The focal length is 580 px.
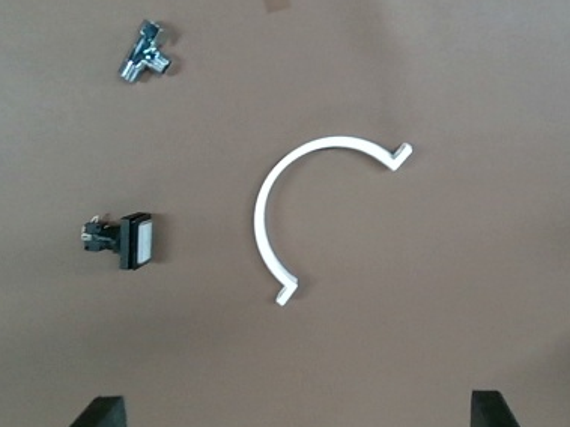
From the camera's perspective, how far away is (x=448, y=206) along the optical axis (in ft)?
1.88

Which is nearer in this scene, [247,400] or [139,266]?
[139,266]

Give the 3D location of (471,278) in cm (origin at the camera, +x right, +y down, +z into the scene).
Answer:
(19.1, 6.7, 58.5)

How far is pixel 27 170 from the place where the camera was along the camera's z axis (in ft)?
1.92

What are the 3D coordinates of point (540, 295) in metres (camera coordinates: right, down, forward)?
(0.264, 0.085, 0.584)

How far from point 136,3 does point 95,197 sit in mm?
190

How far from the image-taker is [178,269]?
59.8cm

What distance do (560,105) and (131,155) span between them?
1.387 ft

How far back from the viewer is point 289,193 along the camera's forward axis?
0.58 m

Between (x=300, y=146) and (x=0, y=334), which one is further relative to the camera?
(x=0, y=334)

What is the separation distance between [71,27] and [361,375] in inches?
17.55

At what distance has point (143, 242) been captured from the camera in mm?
573

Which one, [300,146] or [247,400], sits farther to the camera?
[247,400]

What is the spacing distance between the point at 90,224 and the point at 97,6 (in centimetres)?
20.7

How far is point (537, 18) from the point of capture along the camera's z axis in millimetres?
533

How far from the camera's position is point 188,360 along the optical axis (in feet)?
2.02

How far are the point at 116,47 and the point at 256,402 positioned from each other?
0.38 m

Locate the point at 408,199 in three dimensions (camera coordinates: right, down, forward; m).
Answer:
(0.123, -0.014, 0.572)

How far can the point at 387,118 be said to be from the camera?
55.8 cm

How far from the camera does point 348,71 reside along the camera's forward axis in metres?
0.55

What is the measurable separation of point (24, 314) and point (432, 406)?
16.86 inches
